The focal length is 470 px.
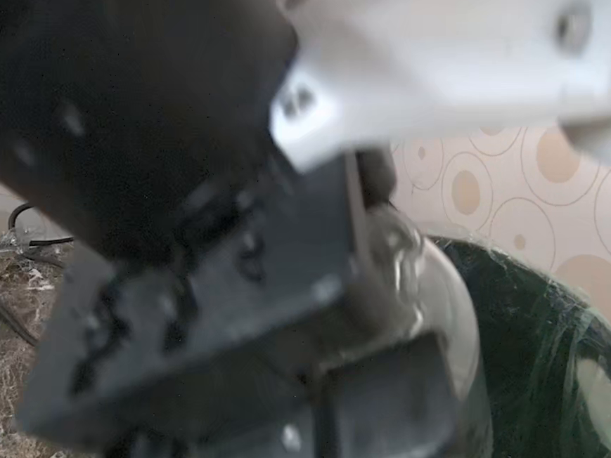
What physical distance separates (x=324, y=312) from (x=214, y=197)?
1.16 inches

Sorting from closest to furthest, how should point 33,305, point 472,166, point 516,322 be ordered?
point 516,322, point 33,305, point 472,166

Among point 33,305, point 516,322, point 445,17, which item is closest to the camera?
point 445,17

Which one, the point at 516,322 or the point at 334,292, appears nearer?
the point at 334,292

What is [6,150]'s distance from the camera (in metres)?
0.072

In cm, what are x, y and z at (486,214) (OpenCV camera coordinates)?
(24.2, -1.7, 60.4)

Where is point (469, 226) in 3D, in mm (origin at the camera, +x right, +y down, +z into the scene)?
(231, -3, 638)

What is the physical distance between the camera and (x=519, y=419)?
281 millimetres

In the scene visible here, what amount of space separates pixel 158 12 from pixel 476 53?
4.9 centimetres

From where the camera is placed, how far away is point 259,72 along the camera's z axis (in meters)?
0.078

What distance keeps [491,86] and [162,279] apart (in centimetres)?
6.1

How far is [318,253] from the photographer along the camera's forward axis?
0.208ft

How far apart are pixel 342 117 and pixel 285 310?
0.029 m

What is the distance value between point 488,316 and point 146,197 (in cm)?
25.5

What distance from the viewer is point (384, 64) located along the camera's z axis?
77 millimetres

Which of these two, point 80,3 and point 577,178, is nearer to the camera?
point 80,3

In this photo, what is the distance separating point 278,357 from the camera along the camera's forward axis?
0.068 m

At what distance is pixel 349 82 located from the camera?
7.5 centimetres

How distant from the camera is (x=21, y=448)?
424 millimetres

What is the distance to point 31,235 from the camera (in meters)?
0.636

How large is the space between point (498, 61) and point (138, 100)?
0.184 ft

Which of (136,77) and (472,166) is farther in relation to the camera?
(472,166)

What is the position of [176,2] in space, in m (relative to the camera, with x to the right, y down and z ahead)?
(-0.017, -0.028, 0.069)
